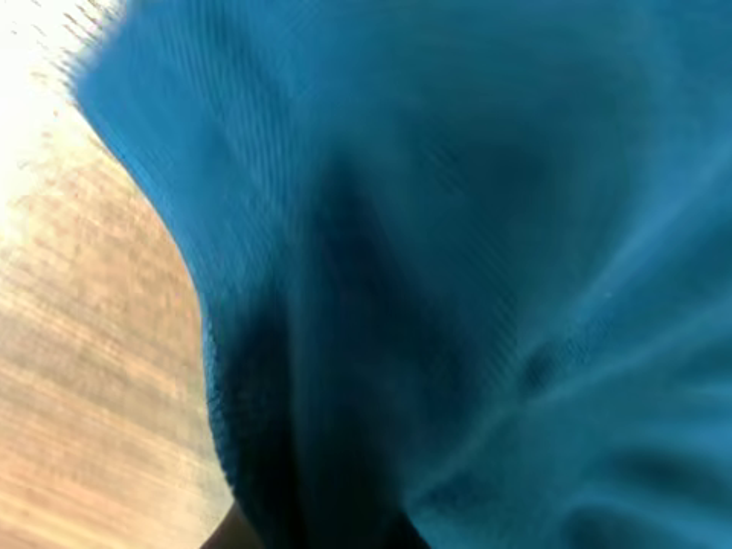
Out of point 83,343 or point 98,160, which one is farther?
point 83,343

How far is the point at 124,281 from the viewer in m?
0.112

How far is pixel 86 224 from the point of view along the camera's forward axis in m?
0.104

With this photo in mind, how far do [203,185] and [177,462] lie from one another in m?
0.092

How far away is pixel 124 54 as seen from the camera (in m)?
0.088

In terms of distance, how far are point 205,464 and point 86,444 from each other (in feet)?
0.114

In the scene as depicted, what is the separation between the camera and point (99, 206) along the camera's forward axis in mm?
102

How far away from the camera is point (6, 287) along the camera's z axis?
0.352ft

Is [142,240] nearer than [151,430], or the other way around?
[142,240]

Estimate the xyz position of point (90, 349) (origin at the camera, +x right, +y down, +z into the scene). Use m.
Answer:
(-0.070, 0.019, 0.120)

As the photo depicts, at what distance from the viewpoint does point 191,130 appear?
95 mm

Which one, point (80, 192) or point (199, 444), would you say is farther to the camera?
point (199, 444)

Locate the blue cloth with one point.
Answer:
(520, 275)

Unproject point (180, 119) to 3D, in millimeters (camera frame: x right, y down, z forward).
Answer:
(-36, -30, 94)

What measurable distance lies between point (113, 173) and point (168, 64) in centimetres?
2.6

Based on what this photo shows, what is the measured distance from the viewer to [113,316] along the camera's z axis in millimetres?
116

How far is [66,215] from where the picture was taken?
0.334ft
